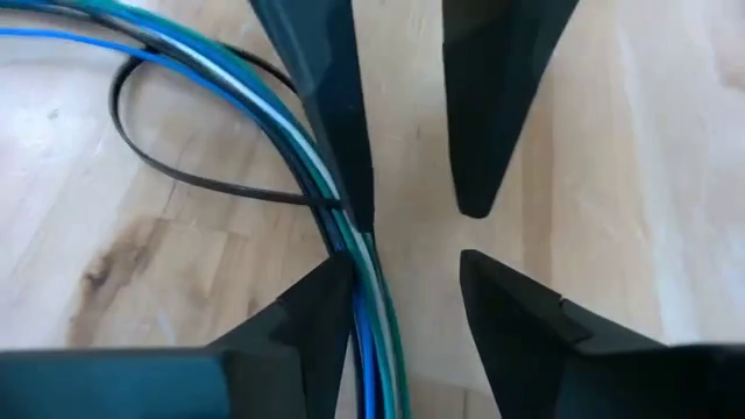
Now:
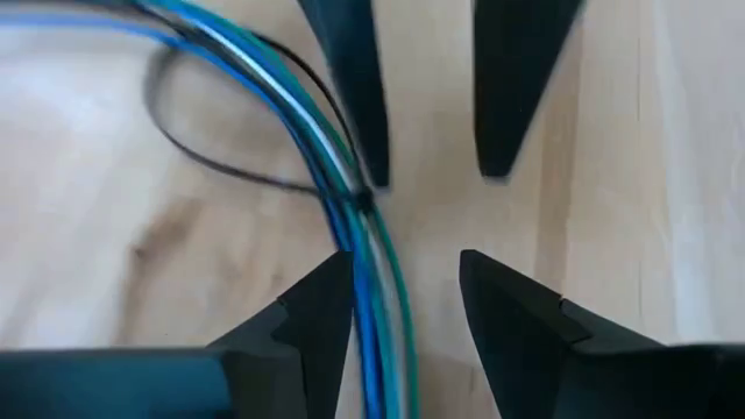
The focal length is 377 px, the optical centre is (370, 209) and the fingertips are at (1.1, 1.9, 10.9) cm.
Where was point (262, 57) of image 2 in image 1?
[235, 66]
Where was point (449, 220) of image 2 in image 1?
[432, 236]
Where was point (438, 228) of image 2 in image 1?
[420, 245]
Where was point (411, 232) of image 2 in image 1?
[393, 248]
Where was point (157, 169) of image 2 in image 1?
[122, 185]
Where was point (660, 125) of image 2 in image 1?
[632, 139]
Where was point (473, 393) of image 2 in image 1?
[464, 416]
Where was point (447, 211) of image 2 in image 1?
[429, 226]
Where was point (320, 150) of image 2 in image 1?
[305, 159]
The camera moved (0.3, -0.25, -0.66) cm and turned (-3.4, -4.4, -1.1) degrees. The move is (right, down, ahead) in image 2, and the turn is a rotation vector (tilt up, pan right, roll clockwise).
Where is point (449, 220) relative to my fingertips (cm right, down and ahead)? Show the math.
In image 1: (432, 236)
Lens distortion: small
With the camera's turn undone = (432, 236) rotated by (3.4, 4.4, 1.1) degrees = (462, 215)
Parallax in x = 462 − 449 = 13 px
Pixels from centre = 462 − 370 = 92 px
Depth = (focal length × move right − pixels from centre × move ahead) / parallax = (377 × 0.3 − 92 × (-0.66)) / 13 = (113.1 − (-60.72)) / 13 = 173.82 / 13 = 13.4 cm
Right of the camera = (x − centre x) × depth / focal length = (449 − 370) × 13.4 / 377 = 2.8 cm
Down from the camera = (y − centre y) × depth / focal length = (220 − 209) × 13.4 / 377 = 0.4 cm
Offset = (right, down, depth) − fingertips = (2.8, 0.4, 13.4) − (1.1, 1.9, 10.9) = (1.7, -1.5, 2.5) cm
Would closing now pinch that exact spot? no
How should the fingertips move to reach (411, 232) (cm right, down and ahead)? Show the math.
In image 1: (393, 248)
Lens distortion: small
With the camera's turn undone = (393, 248) rotated by (3.4, 4.4, 1.1) degrees = (422, 226)
Parallax in x = 422 − 411 = 11 px
Pixels from centre = 422 − 370 = 52 px
Depth = (focal length × move right − pixels from centre × move ahead) / parallax = (377 × 0.3 − 52 × (-0.66)) / 11 = (113.1 − (-34.32)) / 11 = 147.42 / 11 = 13.4 cm
Right of the camera = (x − centre x) × depth / focal length = (411 − 370) × 13.4 / 377 = 1.5 cm
Down from the camera = (y − centre y) × depth / focal length = (232 − 209) × 13.4 / 377 = 0.8 cm
Offset = (right, down, depth) − fingertips = (1.5, 0.8, 13.4) − (1.1, 1.9, 10.9) = (0.4, -1.1, 2.5) cm
Would closing now pinch that exact spot? no
